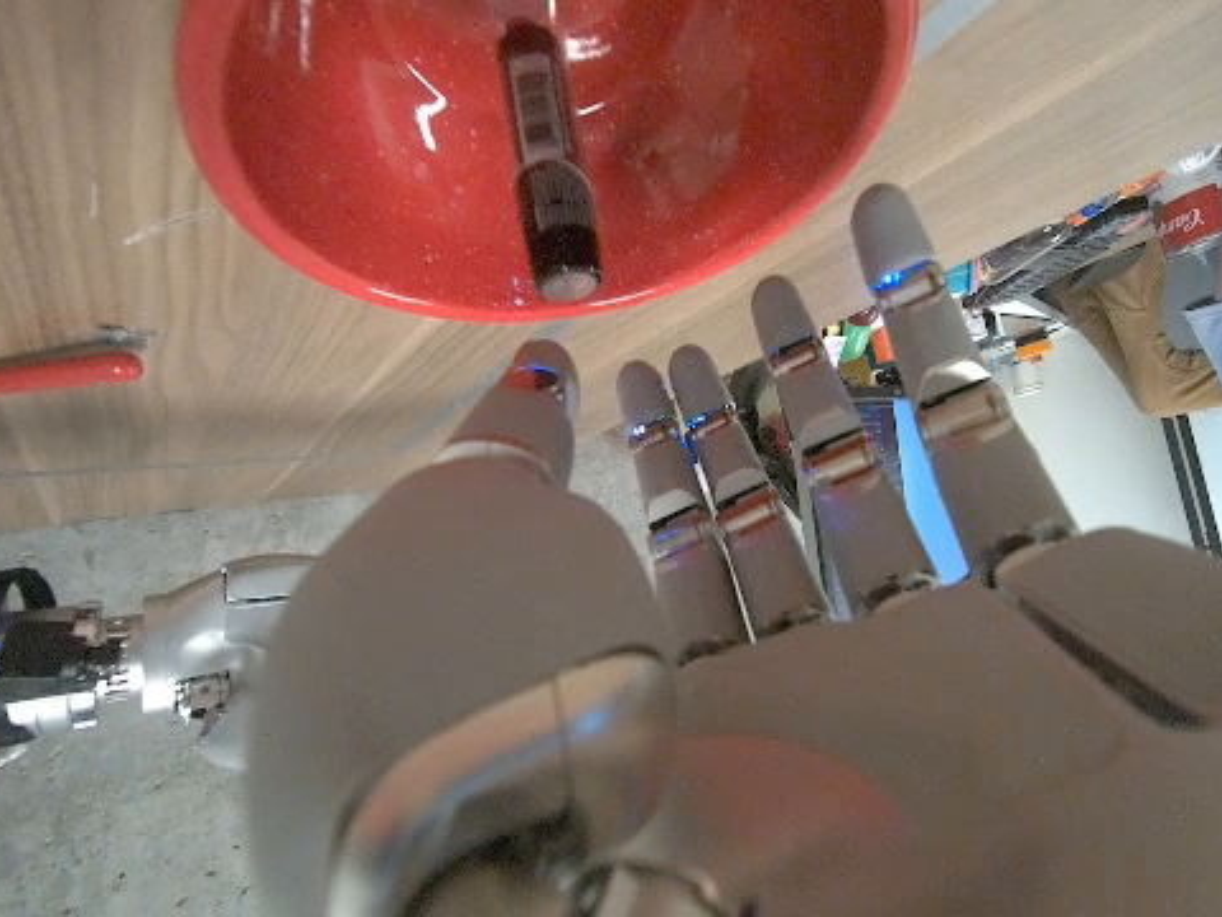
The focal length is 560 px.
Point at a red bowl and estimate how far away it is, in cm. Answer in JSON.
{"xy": [734, 92], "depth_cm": 17.5}
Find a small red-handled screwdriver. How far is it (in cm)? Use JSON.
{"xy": [49, 373], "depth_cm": 26.4}
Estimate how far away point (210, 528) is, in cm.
66.8
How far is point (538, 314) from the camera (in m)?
0.214
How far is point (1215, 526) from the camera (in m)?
1.430
